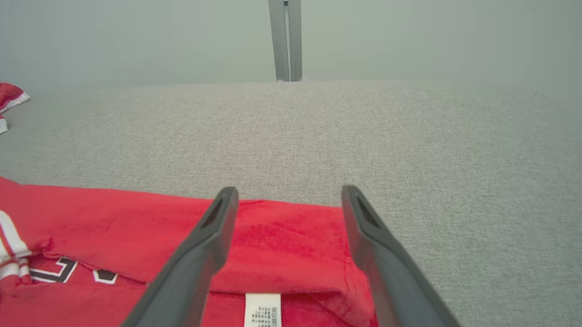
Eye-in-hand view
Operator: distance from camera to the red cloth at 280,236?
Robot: 0.202 m
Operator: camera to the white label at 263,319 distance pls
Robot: 0.167 m
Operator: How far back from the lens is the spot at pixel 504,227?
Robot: 0.219 m
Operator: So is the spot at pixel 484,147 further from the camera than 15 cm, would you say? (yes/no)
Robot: yes
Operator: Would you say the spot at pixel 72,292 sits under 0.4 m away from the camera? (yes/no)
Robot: yes
